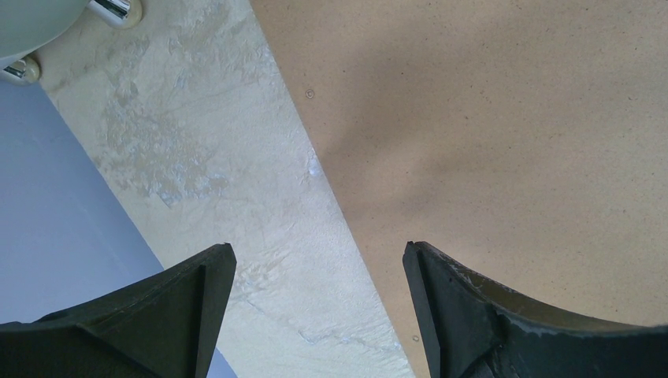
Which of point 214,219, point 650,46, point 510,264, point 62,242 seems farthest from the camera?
point 62,242

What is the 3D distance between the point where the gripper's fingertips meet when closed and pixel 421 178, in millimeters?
77

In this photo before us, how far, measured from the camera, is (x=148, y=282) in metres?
0.10

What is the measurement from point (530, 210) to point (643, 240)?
0.05m

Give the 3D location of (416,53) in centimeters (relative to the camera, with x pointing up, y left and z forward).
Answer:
(6.9, -3.9, 16.9)

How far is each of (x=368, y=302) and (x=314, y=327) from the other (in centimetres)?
5.7

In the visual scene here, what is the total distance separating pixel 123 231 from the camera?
0.31 metres

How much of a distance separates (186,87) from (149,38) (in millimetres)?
39

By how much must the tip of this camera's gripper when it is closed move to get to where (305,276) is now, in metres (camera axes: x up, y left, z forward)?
(-0.037, 0.017, 0.101)

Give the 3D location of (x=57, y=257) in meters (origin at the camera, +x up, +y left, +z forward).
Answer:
(-0.066, 0.287, 0.341)

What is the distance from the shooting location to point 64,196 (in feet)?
1.03

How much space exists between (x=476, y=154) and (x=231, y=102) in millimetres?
151

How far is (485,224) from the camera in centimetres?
18.8

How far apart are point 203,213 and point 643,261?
0.28 meters

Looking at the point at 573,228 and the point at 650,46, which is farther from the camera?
the point at 573,228

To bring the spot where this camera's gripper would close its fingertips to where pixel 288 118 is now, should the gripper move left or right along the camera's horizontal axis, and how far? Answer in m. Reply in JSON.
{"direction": "left", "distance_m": 0.023}

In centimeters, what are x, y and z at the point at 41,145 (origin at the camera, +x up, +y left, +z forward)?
(4.2, 26.7, 29.9)

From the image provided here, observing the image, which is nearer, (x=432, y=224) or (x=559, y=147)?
(x=559, y=147)

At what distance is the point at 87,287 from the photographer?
1.140 ft

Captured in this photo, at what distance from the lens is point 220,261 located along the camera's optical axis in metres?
0.13

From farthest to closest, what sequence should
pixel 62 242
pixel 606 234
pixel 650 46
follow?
pixel 62 242
pixel 606 234
pixel 650 46

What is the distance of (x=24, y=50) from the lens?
0.15 metres

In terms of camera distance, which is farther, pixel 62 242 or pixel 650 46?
pixel 62 242

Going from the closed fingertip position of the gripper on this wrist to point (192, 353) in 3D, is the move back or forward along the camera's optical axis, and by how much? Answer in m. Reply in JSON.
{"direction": "back", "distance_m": 0.042}

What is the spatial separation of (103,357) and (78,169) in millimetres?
297

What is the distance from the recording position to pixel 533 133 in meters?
0.16

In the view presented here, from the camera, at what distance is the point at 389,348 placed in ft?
0.81
